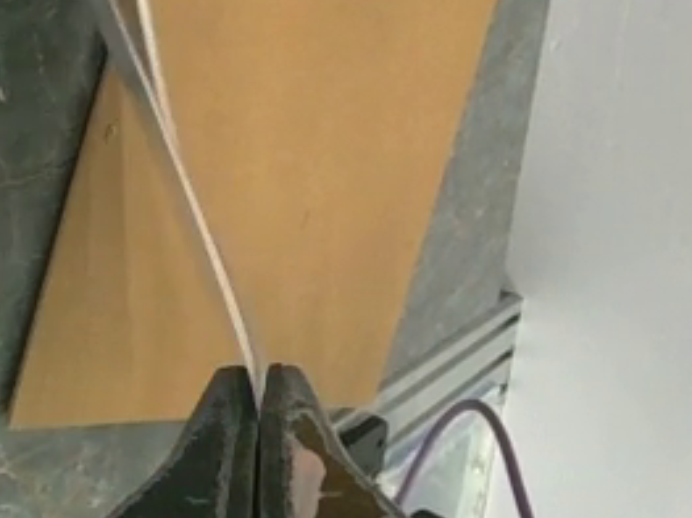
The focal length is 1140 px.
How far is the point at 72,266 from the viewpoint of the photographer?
42.1 centimetres

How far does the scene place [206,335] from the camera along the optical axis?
51.4 centimetres

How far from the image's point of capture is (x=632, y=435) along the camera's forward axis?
837mm

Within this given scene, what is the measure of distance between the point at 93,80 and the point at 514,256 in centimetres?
49.9

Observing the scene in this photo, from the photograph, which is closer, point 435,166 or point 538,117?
point 435,166

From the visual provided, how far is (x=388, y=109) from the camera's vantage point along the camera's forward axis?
0.60 meters

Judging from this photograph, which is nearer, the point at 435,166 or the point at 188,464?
the point at 188,464

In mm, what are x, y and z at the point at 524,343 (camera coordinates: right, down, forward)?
(132, 63, 863)

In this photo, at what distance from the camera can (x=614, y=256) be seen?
0.81 m

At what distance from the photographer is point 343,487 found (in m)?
0.10

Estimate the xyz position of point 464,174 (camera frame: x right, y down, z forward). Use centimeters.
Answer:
(7.2, -5.2, 70.9)

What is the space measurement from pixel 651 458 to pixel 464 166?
280mm

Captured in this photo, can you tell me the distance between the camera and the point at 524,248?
2.764 feet

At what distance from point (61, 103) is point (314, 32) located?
0.16 meters

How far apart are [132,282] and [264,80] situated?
108 millimetres

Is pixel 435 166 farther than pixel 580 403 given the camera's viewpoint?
No

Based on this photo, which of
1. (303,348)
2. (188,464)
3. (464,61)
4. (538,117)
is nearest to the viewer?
(188,464)

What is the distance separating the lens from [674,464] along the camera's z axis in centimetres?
82.6

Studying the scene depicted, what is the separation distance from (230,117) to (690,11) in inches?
15.15

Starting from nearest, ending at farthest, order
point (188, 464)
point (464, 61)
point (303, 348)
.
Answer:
point (188, 464), point (303, 348), point (464, 61)

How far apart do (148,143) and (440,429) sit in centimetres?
42.0

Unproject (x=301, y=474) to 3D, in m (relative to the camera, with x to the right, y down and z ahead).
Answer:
(-0.004, 0.019, 0.101)

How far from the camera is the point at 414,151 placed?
25.15 inches
